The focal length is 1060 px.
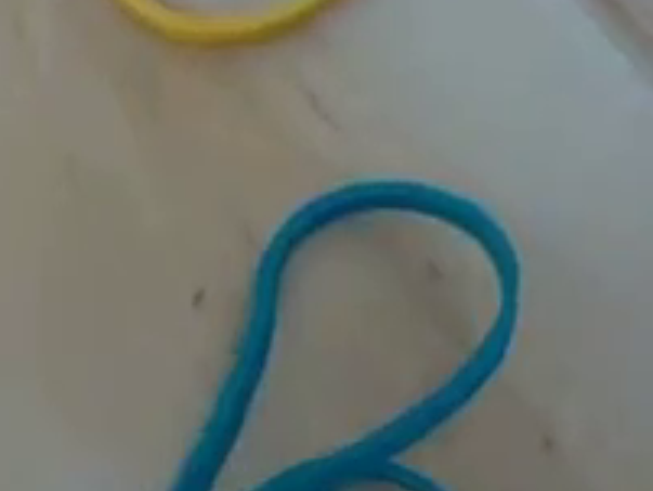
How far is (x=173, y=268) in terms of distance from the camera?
0.10m

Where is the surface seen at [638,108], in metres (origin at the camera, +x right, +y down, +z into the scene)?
(0.033, -0.014, 0.129)

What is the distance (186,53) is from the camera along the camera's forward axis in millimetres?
109

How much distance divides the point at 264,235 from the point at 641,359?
3.8 centimetres

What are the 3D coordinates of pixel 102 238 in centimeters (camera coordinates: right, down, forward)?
(-2.1, -0.1, 9.8)

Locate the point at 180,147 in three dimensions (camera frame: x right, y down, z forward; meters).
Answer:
(-0.015, -0.009, 0.104)

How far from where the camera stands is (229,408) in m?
0.10

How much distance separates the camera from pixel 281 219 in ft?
0.34

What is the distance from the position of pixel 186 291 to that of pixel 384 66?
36 millimetres

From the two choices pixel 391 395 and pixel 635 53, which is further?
pixel 635 53

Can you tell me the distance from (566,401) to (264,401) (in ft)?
0.10

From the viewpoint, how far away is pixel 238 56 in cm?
11.1

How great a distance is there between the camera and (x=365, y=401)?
0.10m

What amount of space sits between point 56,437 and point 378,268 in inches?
1.38

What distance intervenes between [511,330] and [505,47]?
0.119 ft

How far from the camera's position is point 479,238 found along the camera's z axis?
110 millimetres

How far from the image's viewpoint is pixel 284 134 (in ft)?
0.36

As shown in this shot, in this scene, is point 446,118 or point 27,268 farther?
point 446,118

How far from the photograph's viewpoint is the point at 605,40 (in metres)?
0.13
